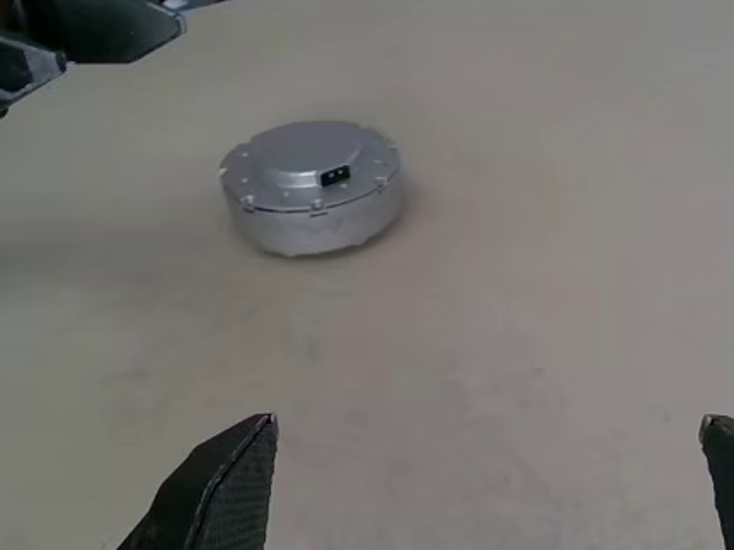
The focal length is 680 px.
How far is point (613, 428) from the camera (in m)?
0.242
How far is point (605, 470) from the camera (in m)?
0.229
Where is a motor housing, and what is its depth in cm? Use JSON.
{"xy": [310, 188], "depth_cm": 32.3}
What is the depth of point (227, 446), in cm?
9.2
